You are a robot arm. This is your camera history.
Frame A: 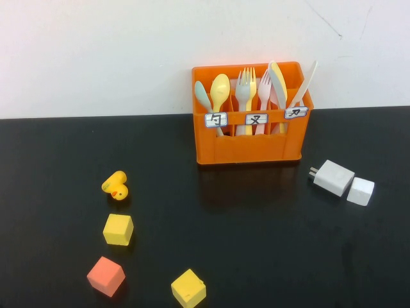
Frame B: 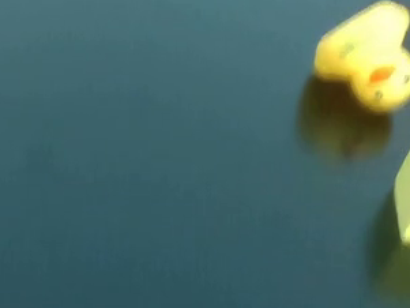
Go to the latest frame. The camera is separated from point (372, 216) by 13.6 in.
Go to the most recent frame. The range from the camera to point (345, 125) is 15.5 in.
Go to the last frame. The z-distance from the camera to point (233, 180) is 13.4 in.
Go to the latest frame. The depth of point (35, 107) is 13.7 in.
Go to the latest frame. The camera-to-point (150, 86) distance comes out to 15.0 in.
